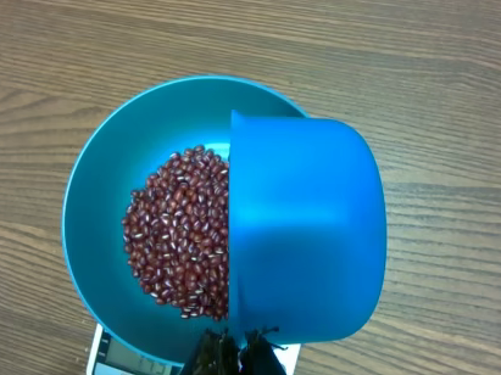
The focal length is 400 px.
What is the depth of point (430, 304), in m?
0.300
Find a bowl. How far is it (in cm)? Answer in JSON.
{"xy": [101, 224], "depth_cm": 26.2}
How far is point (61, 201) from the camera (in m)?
0.344
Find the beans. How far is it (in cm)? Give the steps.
Location: (177, 230)
Edges: (174, 305), (175, 152)
Apparent size = sqrt((175 - 174)^2 + (305 - 152)^2) = 153 px
Physical size: about 10.9 cm
Distance from the camera = focal length * physical size / apparent size = 400 * 10.9 / 153 = 28.5 cm
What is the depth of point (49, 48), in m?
0.369
